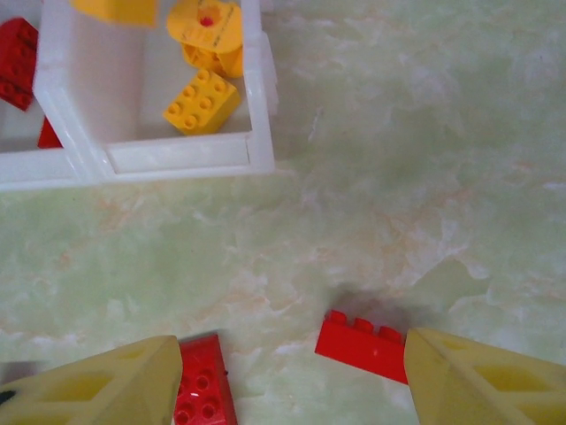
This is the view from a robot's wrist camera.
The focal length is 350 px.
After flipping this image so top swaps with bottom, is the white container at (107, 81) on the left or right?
left
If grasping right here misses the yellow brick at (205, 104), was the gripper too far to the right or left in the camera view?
right
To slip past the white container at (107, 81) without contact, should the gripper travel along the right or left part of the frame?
right
